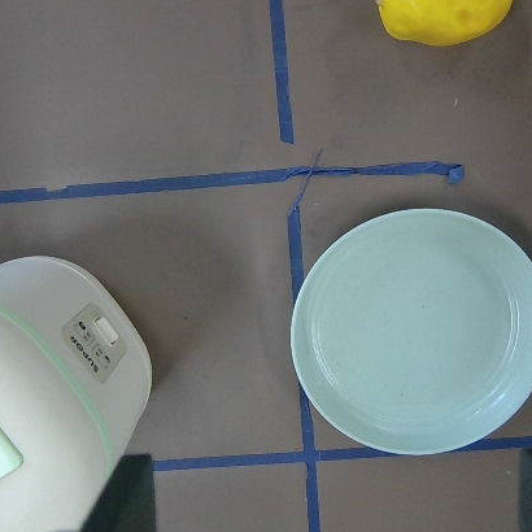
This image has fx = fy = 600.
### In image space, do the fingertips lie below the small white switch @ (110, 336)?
yes

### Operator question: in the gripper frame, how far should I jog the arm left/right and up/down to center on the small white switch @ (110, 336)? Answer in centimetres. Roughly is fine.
left 13 cm, down 3 cm

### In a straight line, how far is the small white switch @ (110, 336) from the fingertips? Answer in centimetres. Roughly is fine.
around 29 cm

